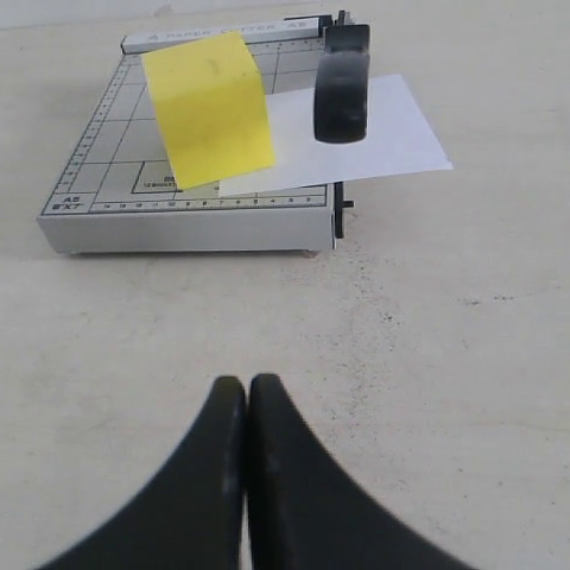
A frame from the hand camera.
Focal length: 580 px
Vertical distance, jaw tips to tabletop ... 14.4cm
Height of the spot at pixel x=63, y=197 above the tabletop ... 3.8cm
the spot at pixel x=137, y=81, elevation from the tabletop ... 3.7cm
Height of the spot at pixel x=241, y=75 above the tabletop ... 9.9cm
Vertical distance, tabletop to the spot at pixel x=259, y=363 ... 0.0cm
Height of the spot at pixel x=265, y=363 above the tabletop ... 0.0cm
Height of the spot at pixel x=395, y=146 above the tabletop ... 4.1cm
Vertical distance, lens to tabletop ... 25.1cm
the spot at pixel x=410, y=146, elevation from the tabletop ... 4.1cm
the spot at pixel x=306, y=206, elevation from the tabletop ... 3.9cm
